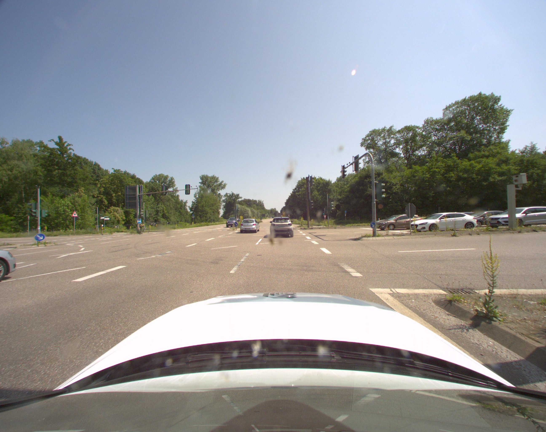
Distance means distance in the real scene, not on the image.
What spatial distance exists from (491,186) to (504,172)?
268 centimetres

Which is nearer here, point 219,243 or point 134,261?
point 134,261

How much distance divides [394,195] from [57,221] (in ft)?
197

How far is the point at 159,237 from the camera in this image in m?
19.8

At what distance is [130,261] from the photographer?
24.8ft

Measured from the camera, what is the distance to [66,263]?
7.53 m

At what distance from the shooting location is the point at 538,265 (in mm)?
5451

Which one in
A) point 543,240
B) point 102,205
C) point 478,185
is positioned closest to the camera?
point 543,240

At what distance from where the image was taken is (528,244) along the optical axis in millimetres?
8521

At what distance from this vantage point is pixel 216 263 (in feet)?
22.3

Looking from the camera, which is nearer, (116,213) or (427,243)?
(427,243)

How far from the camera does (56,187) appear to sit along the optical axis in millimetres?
57513

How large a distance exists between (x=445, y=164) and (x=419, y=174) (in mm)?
3693

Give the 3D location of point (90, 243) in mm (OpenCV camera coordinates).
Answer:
(-15058, 2310, 16525)

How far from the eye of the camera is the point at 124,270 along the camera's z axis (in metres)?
6.02

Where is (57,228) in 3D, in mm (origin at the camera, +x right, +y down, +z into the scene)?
(-39307, 2364, 36625)

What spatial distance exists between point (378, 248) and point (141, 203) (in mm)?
29342

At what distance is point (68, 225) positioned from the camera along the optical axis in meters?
36.8

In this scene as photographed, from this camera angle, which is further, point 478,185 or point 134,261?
point 478,185

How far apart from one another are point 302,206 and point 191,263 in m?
58.7

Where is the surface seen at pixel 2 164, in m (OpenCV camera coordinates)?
(-62.26, -11.32, 46.43)

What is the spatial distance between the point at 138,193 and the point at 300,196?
4488 centimetres

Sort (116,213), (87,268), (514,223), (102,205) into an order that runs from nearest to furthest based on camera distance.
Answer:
(87,268) → (514,223) → (116,213) → (102,205)
